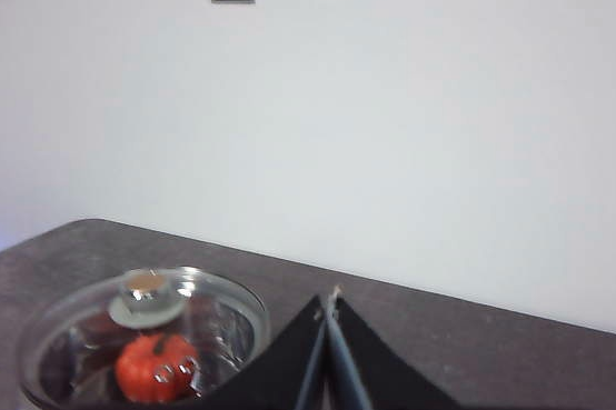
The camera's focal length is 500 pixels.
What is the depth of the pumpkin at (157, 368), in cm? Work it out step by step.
Physical size ≈ 8.1 cm
Endpoints: (115, 368), (196, 368)
Size in pixels = 196 − 115 = 81 px
Distance = focal length × physical size / size in pixels = 500 × 8.1 / 81 = 50.0 cm
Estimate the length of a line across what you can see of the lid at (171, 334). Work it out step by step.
Physical size ≈ 24.3 cm
Endpoints: (20, 344), (269, 328)
Size in pixels = √((269 − 20)² + (344 − 328)²) = 250 px
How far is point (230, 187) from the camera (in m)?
0.955
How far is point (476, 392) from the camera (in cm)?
63.4
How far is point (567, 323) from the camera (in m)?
0.776
